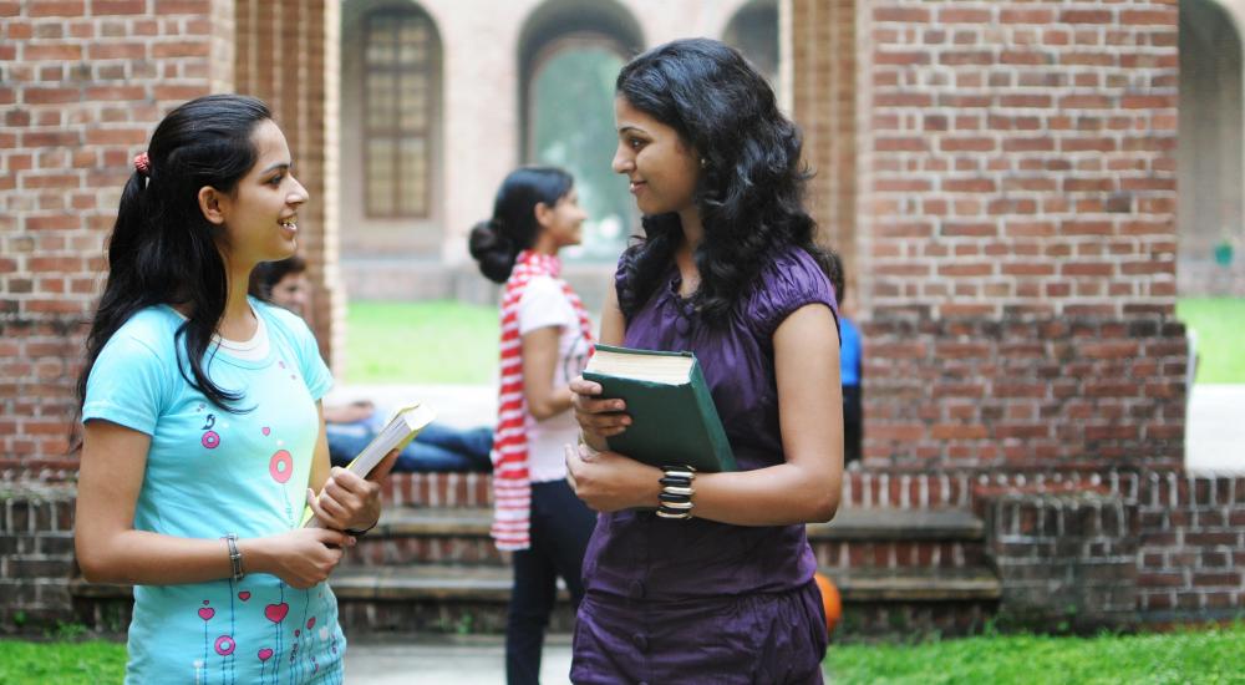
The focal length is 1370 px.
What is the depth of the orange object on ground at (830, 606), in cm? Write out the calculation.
Edge pixels: (819, 571), (834, 631)
Actual size ≈ 24.3 cm
Apparent size = √((834 - 819)² + (631 - 571)²) = 62 px
Depth = focal length × actual size / apparent size = 1370 × 24.3 / 62 = 537.0 cm
